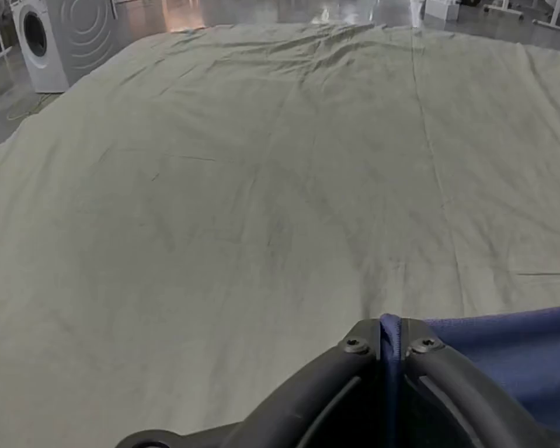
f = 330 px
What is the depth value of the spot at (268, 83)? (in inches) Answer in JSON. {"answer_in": 22.2}
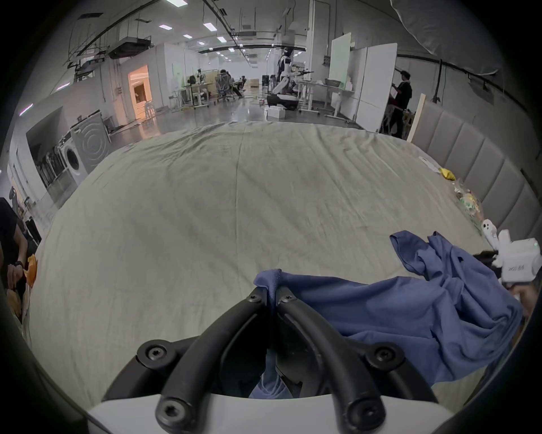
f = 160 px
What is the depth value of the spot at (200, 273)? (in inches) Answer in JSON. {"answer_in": 7.4}
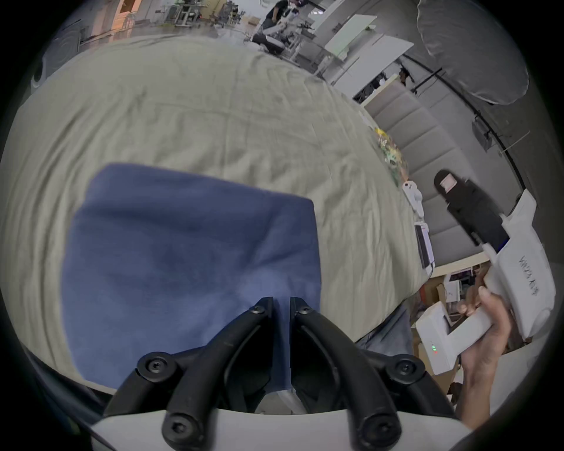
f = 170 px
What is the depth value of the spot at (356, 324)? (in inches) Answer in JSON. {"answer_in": 8.2}
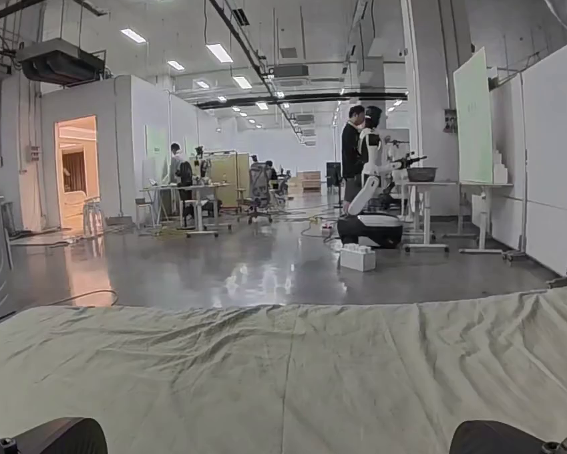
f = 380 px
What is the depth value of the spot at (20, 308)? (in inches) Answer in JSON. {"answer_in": 91.4}
